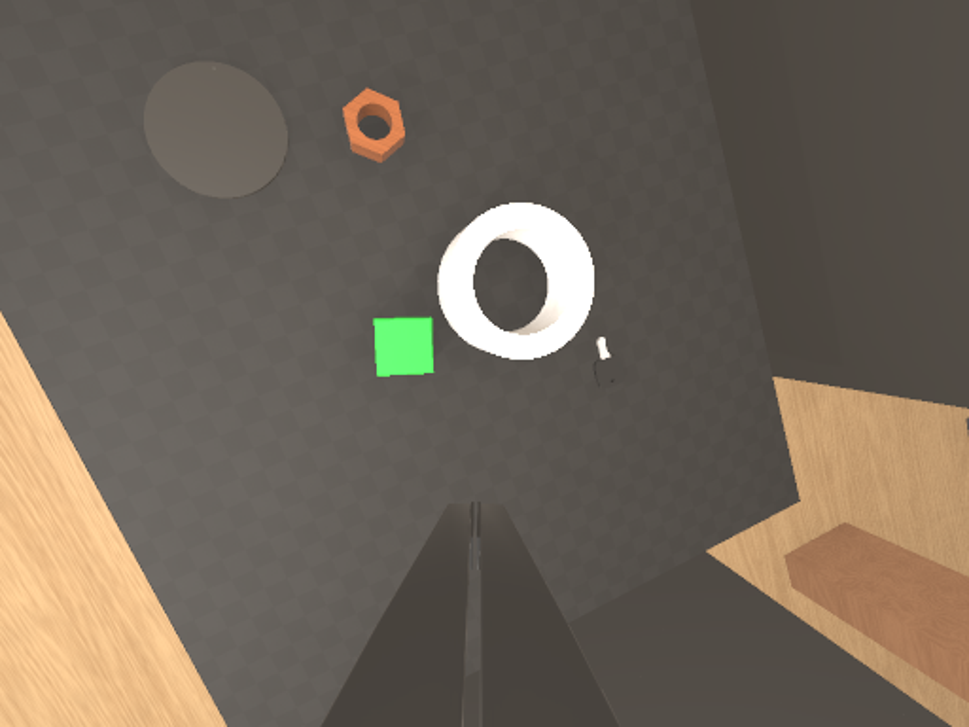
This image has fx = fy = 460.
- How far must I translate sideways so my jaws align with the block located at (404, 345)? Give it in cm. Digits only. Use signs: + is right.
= -5.3
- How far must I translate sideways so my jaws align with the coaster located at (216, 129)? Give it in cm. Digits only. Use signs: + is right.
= -17.8
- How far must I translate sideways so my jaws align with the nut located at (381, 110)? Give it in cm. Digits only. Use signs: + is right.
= -6.9
